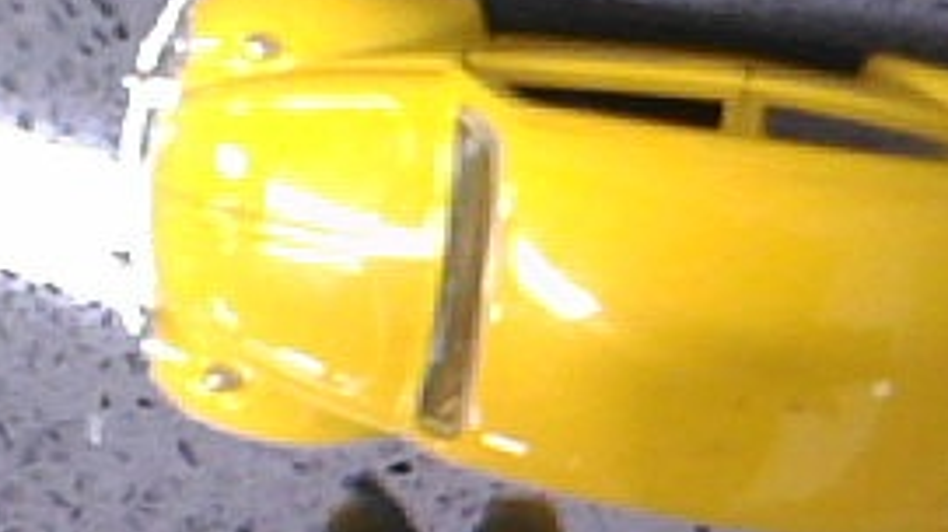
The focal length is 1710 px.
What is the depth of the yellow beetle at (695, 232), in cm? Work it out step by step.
True span ≈ 4.1 cm
Endpoints: (648, 505), (727, 56)
Span in pixels = sqrt((727 - 648)^2 + (505 - 56)^2) = 456 px
Depth = focal length * true span / span in pixels = 1710 * 4.1 / 456 = 15.4 cm
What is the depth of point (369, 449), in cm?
19.4
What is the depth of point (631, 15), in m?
0.18
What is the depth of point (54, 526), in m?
0.20
